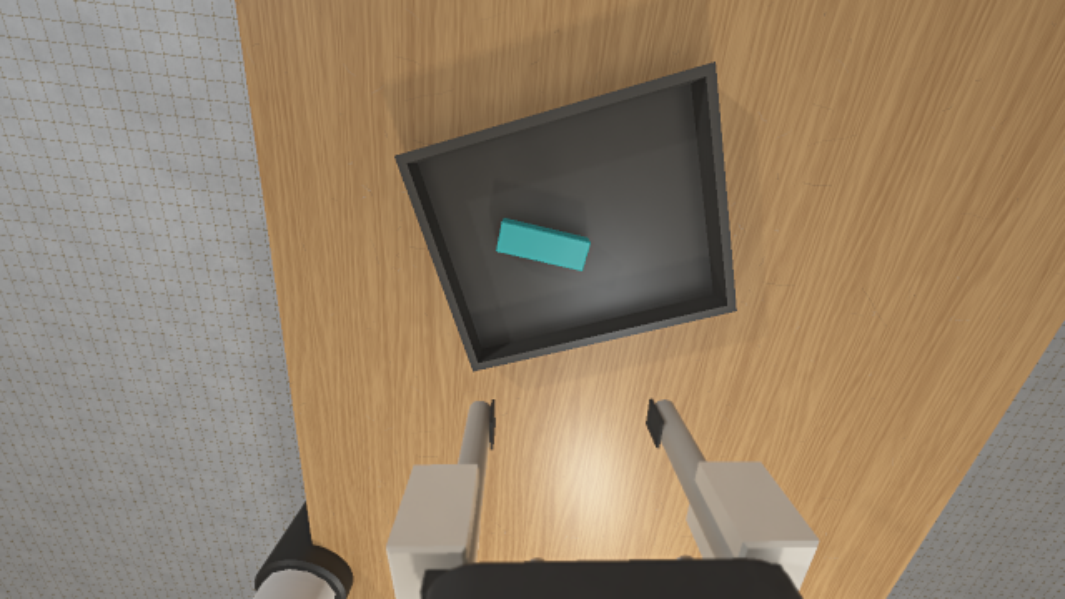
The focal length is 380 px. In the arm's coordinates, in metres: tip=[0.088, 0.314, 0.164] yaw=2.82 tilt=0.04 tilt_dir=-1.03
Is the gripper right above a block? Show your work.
Block: at (543, 243)
Spot straight below the gripper: (556, 299)
Error right in the image: about -0.011 m
Error up in the image: about 0.046 m
Image right, in the arm's axes = (cos(yaw), sin(yaw)) = (cos(2.82), sin(2.82)) = (-0.949, 0.316)
Image up, in the arm's axes = (-sin(yaw), cos(yaw)) = (-0.316, -0.949)
Move = error right * image right + error up * image up = -0.011 * (-0.949, 0.316) + 0.046 * (-0.316, -0.949) = (-0.004, -0.047) m
Goal = tip + move = (0.088, 0.314) + (-0.004, -0.047) = (0.084, 0.267) m
Length of the move = sqrt((-0.004)^2 + (-0.047)^2) = 0.047 m
Lined up (within 0.02 m)? 0.047 >= 0.02, so no
